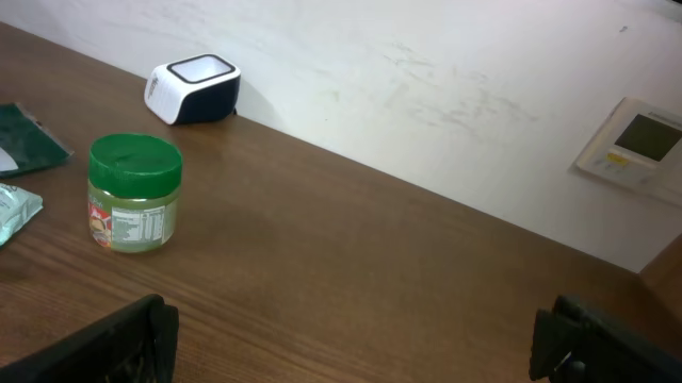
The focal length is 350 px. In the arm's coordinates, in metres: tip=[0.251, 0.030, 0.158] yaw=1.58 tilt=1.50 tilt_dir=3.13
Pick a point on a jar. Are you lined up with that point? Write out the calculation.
Jar: at (135, 161)
Spot straight below the gripper: below the picture
Error right in the picture ≈ -0.139 m
Error up in the picture ≈ 0.177 m
Picture right, in the arm's axes = (cos(yaw), sin(yaw)) = (cos(1.58), sin(1.58)) = (-0.009, 1.000)
Picture up, in the arm's axes = (-sin(yaw), cos(yaw)) = (-1.000, -0.009)
Move = error right * picture right + error up * picture up = -0.139 * (-0.009, 1.000) + 0.177 * (-1.000, -0.009) = (-0.176, -0.141) m
Goal = tip + move = (0.251, 0.030) + (-0.176, -0.141) = (0.075, -0.111) m
Distance to move = sqrt((-0.176)^2 + (-0.141)^2) = 0.226 m
Lined up (within 0.02 m)? 0.226 >= 0.02, so no
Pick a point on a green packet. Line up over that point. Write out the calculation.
Green packet: at (32, 150)
Spot straight below the gripper: below the picture
Error right in the picture ≈ -0.281 m
Error up in the picture ≈ 0.259 m
Picture right, in the arm's axes = (cos(yaw), sin(yaw)) = (cos(1.58), sin(1.58)) = (-0.009, 1.000)
Picture up, in the arm's axes = (-sin(yaw), cos(yaw)) = (-1.000, -0.009)
Move = error right * picture right + error up * picture up = -0.281 * (-0.009, 1.000) + 0.259 * (-1.000, -0.009) = (-0.256, -0.283) m
Goal = tip + move = (0.251, 0.030) + (-0.256, -0.283) = (-0.005, -0.253) m
Distance to move = sqrt((-0.256)^2 + (-0.283)^2) = 0.382 m
Already lined up (within 0.02 m)? 0.382 >= 0.02, so no
